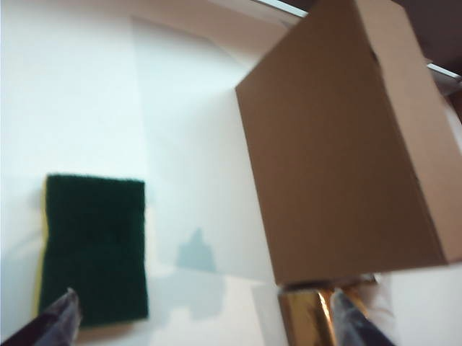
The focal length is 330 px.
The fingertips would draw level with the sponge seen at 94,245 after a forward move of 114 millimeters.
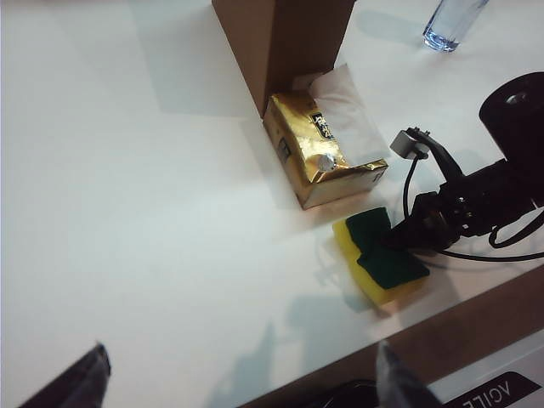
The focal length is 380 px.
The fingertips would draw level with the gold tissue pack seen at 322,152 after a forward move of 343 millimeters.
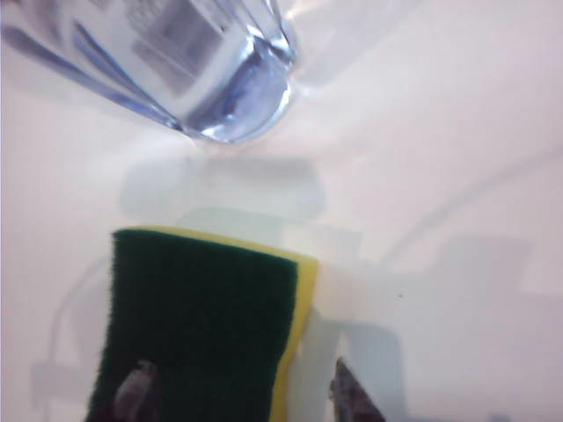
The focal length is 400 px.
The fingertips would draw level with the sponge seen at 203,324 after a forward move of 31 millimeters.
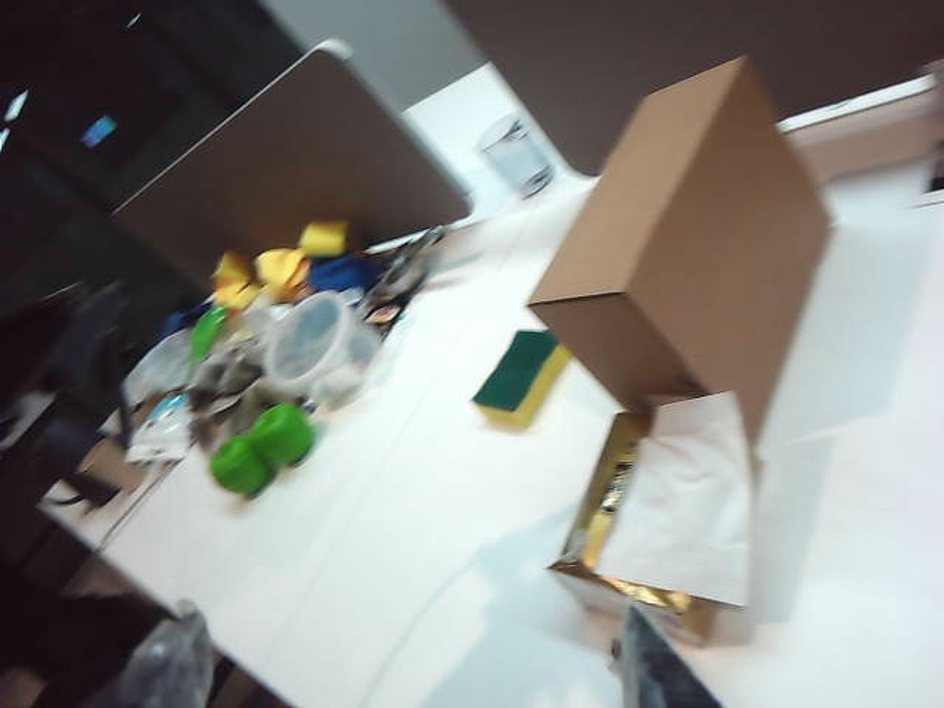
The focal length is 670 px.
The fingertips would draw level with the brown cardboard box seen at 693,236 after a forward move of 359 millimeters.
